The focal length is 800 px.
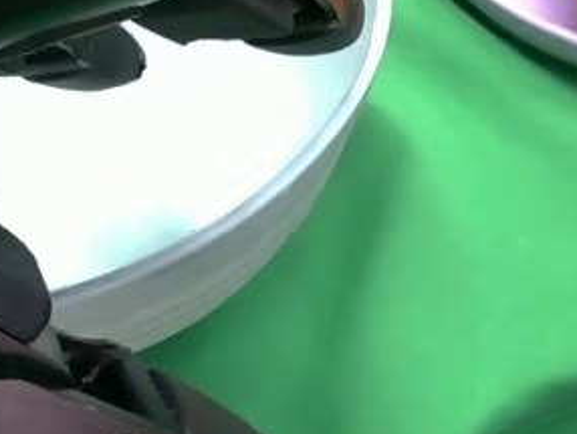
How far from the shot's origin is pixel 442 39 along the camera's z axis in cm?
32.1

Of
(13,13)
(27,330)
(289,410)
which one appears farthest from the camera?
(289,410)

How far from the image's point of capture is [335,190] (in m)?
0.280

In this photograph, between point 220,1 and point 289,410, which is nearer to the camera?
point 220,1

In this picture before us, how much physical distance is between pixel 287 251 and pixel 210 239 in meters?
0.088

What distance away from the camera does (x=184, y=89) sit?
29.3 centimetres

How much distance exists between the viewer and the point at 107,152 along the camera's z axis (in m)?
0.292

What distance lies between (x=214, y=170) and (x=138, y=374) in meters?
0.163

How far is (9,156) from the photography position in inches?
11.44

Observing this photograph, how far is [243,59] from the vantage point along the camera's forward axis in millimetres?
287

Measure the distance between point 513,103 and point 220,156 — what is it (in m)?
0.112

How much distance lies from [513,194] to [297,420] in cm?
11.1

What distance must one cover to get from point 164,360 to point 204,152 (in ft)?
0.262

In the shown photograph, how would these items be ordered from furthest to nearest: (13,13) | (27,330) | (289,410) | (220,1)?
(289,410), (220,1), (27,330), (13,13)

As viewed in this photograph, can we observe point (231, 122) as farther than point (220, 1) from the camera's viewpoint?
Yes

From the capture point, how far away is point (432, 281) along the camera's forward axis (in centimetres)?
26.3

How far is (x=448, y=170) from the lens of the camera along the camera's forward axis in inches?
11.30

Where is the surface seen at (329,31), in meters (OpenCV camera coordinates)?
(0.009, -0.041, 0.177)

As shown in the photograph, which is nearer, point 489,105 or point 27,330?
point 27,330

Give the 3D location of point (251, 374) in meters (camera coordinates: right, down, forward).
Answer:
(-0.012, 0.048, 0.243)

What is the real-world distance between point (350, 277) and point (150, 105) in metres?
0.101

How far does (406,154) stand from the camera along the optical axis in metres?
0.290

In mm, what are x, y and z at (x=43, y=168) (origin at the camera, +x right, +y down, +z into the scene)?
(-92, -18, 289)
